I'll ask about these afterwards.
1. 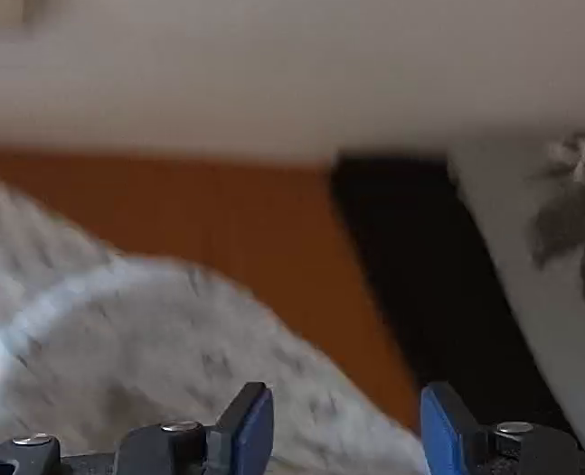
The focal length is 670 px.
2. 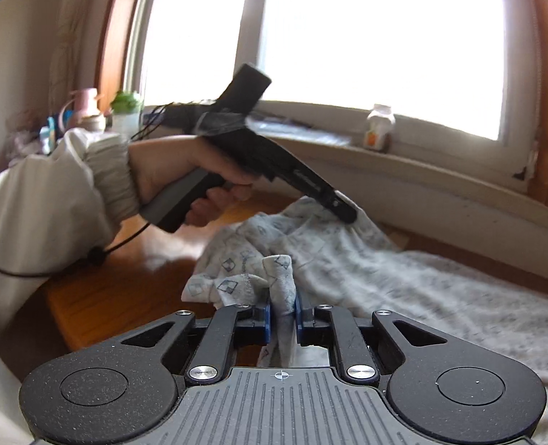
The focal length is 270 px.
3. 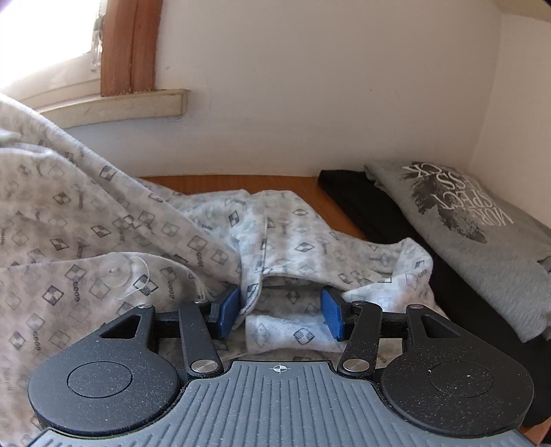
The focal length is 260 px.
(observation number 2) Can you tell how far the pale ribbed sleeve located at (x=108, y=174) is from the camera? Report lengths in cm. 21.9 centimetres.
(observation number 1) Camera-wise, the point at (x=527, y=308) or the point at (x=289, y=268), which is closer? The point at (x=527, y=308).
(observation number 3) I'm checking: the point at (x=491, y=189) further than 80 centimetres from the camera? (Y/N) N.
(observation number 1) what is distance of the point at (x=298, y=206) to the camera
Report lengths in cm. 38.8 centimetres.
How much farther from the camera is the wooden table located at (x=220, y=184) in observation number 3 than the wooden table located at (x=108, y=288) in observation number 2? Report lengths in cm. 10.4 centimetres.
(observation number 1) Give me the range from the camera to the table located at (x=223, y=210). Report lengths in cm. 37.6 centimetres.
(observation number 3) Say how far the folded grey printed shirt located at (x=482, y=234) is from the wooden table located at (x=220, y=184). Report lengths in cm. 31.6 centimetres.
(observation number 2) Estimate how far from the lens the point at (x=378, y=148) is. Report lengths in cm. 42.0 centimetres.
